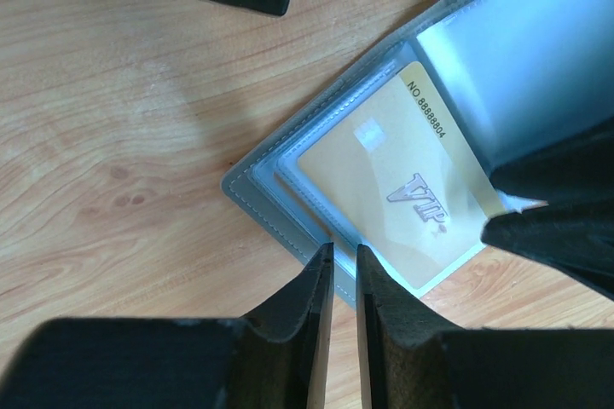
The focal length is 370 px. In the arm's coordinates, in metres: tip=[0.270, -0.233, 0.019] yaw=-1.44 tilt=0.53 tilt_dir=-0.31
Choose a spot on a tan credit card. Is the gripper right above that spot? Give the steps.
Tan credit card: at (392, 166)
Where the gripper would land: (337, 236)
Offset right in the image: about 0.018 m
Offset up in the image: about 0.035 m
Image right, in the arm's axes = (cos(yaw), sin(yaw)) = (cos(-1.44), sin(-1.44)) = (0.130, -0.991)
Image up, in the arm's axes = (-sin(yaw), cos(yaw)) = (0.991, 0.130)
Move = offset right * image right + offset up * image up = 0.018 * (0.130, -0.991) + 0.035 * (0.991, 0.130) = (0.037, -0.013) m
New position = tip + move = (0.270, -0.233) + (0.037, -0.013) = (0.307, -0.246) m
Length of the move = sqrt(0.037^2 + (-0.013)^2) = 0.039 m
Lined up (within 0.02 m)? 0.039 >= 0.02, so no
